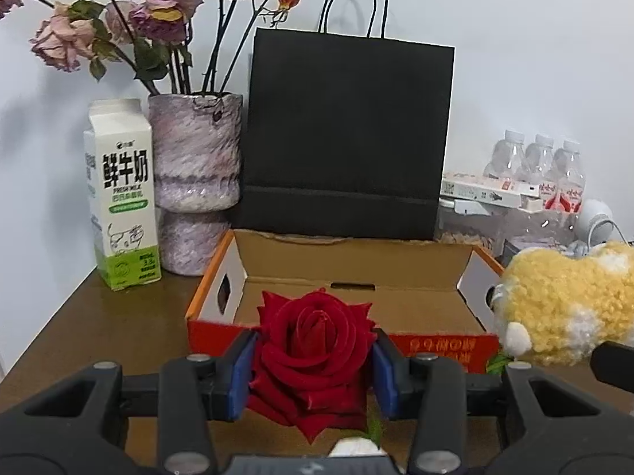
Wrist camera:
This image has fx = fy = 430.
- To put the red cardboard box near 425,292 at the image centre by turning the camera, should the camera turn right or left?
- right
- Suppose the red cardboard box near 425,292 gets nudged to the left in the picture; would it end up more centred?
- yes
